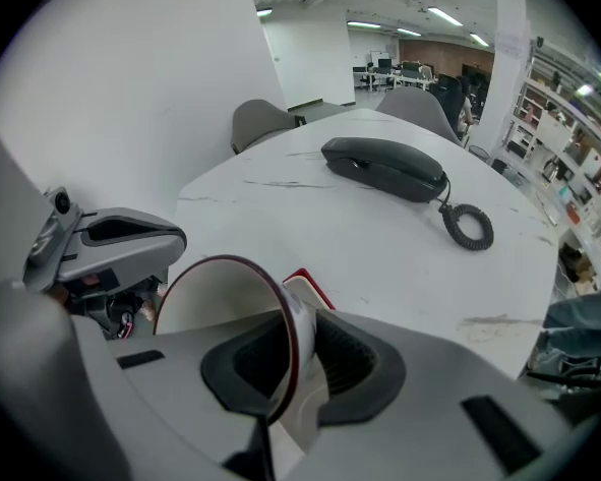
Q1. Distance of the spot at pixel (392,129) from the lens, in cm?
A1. 31.6 cm

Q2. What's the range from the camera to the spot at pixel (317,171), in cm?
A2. 27.4 cm

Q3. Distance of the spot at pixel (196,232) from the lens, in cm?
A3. 26.6 cm

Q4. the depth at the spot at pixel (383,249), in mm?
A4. 170 mm

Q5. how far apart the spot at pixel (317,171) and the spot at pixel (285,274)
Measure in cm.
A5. 20.1 cm

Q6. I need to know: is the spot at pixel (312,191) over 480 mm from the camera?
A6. no

